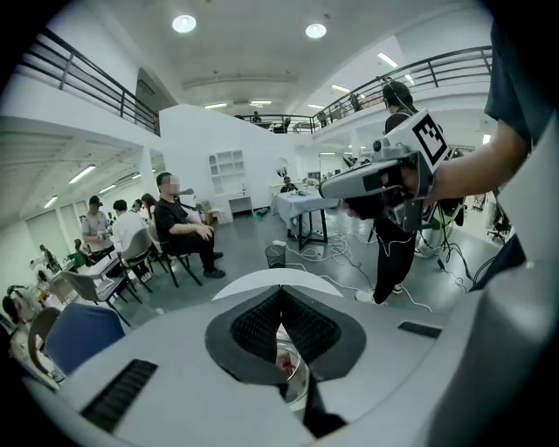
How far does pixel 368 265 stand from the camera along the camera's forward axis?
1440 millimetres

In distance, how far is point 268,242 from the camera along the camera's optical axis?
2.45m

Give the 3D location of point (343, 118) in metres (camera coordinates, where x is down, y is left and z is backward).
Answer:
(-3.785, -2.340, -3.871)

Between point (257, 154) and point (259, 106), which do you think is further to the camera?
point (259, 106)

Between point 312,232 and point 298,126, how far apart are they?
6503mm

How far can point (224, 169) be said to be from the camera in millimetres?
3910

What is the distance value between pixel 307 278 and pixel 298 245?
1666mm

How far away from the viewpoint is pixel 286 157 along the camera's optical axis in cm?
459.6

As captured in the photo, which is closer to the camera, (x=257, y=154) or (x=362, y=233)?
(x=362, y=233)

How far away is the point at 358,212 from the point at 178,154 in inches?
196.90

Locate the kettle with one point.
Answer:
(293, 371)

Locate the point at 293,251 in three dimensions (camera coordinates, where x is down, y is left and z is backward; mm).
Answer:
(486, -218, -2036)

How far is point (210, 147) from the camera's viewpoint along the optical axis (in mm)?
3589

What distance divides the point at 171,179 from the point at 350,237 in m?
2.79

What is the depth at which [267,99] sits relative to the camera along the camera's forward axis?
6.88m

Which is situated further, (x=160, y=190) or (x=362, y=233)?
(x=362, y=233)

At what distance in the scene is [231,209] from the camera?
409.0cm

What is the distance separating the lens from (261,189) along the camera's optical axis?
4.53 metres
